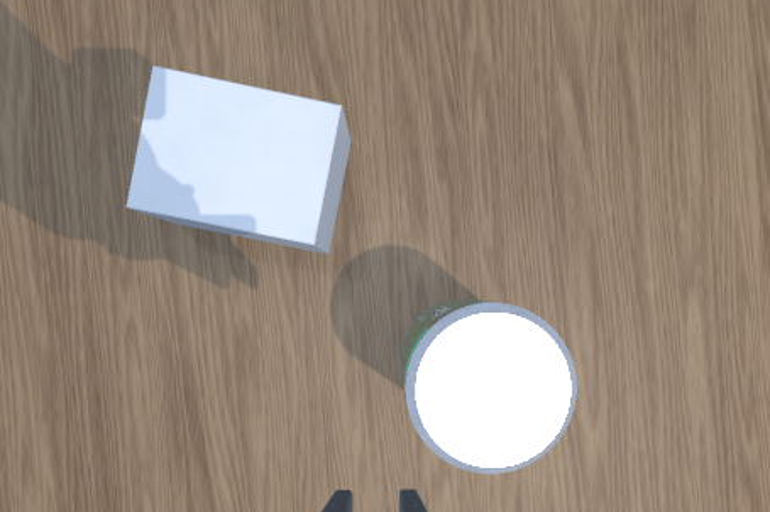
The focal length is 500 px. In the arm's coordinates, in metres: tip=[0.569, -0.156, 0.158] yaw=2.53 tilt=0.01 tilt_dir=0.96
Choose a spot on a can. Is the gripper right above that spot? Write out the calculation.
Can: pixel (486, 384)
Going straight down, the gripper lands at: (385, 376)
Error right in the picture ≈ 0.044 m
Error up in the picture ≈ 0.015 m
Picture right, in the arm's axes = (cos(yaw), sin(yaw)) = (cos(2.53), sin(2.53)) = (-0.819, 0.574)
Picture up, in the arm's axes = (-sin(yaw), cos(yaw)) = (-0.574, -0.819)
Move = error right * picture right + error up * picture up = 0.044 * (-0.819, 0.574) + 0.015 * (-0.574, -0.819) = (-0.045, 0.013) m
Target = tip + move = (0.569, -0.156) + (-0.045, 0.013) = (0.524, -0.143) m
Distance to move = sqrt((-0.045)^2 + 0.013^2) = 0.047 m
Lined up (within 0.02 m)? 0.047 >= 0.02, so no
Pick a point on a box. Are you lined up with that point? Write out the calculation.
Box: pixel (241, 159)
Going straight down, the gripper lands at: (385, 376)
Error right in the picture ≈ -0.071 m
Error up in the picture ≈ 0.121 m
Picture right, in the arm's axes = (cos(yaw), sin(yaw)) = (cos(2.53), sin(2.53)) = (-0.819, 0.574)
Picture up, in the arm's axes = (-sin(yaw), cos(yaw)) = (-0.574, -0.819)
Move = error right * picture right + error up * picture up = -0.071 * (-0.819, 0.574) + 0.121 * (-0.574, -0.819) = (-0.011, -0.140) m
Target = tip + move = (0.569, -0.156) + (-0.011, -0.140) = (0.558, -0.296) m
Distance to move = sqrt((-0.011)^2 + (-0.140)^2) = 0.140 m
Lined up (within 0.02 m)? 0.140 >= 0.02, so no
